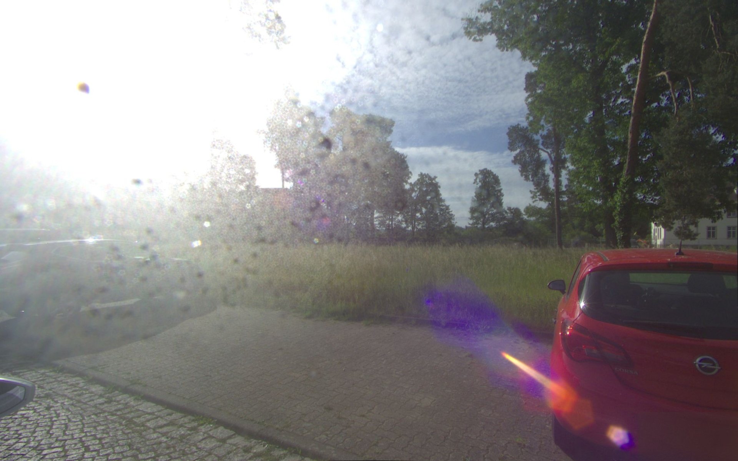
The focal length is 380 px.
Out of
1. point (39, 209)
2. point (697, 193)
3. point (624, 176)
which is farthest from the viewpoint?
point (39, 209)

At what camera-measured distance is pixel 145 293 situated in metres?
8.75

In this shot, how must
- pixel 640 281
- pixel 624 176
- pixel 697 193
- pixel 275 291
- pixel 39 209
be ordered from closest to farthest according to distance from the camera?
pixel 640 281
pixel 275 291
pixel 697 193
pixel 624 176
pixel 39 209

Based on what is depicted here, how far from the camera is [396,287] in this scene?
831cm

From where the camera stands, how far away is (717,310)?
3.19 m

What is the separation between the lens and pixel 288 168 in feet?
176

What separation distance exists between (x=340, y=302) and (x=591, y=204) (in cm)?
2197

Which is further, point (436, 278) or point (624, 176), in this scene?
point (624, 176)

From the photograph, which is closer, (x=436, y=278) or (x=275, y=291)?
(x=436, y=278)

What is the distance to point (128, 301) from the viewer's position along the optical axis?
980 centimetres

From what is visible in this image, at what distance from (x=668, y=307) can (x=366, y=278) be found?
5576 millimetres

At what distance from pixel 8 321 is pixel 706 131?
25274 mm

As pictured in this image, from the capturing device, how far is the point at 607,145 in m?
23.2

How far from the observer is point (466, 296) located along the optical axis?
7.27 meters

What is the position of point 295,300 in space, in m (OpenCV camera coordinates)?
(-1.73, 1.41, 8.79)

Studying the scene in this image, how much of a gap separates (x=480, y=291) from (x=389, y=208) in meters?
46.9

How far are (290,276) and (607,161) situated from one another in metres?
21.6

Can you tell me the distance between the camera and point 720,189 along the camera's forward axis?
65.0 ft

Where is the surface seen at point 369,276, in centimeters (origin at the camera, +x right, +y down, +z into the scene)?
(-1, 86, 863)

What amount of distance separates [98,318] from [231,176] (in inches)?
2688

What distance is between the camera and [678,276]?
8.31 ft

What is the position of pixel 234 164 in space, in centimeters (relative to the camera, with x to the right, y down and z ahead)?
(-2522, -1317, 7032)

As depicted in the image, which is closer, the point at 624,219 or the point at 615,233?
the point at 624,219
